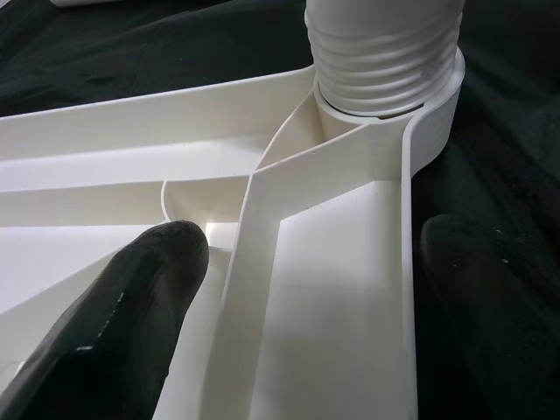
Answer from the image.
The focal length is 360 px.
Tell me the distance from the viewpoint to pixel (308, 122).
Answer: 16.9 centimetres.
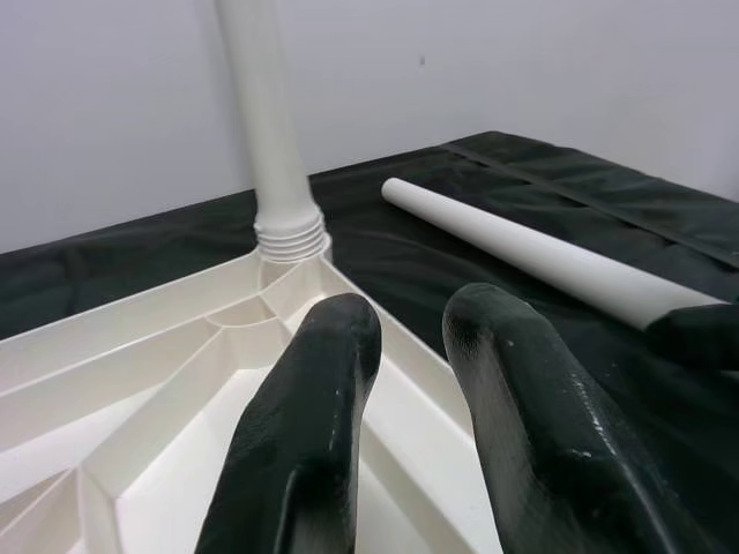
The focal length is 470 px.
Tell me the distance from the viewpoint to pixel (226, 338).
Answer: 28.6 centimetres.
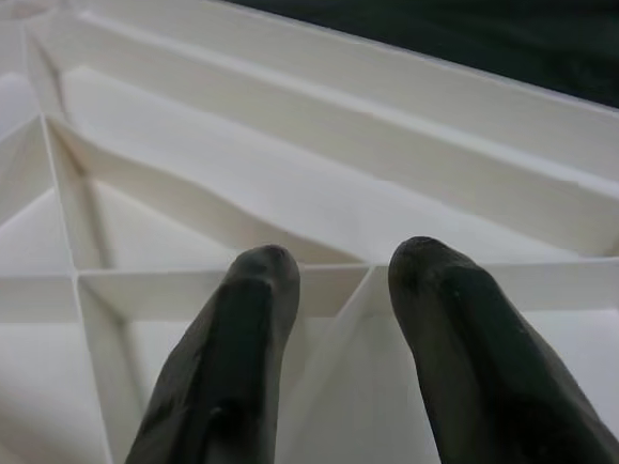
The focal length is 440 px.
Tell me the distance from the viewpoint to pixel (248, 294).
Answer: 7.0 centimetres.
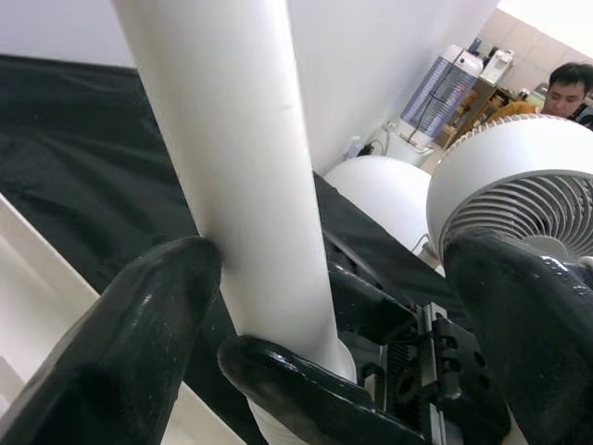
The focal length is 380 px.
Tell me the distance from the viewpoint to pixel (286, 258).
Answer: 10.0 centimetres.
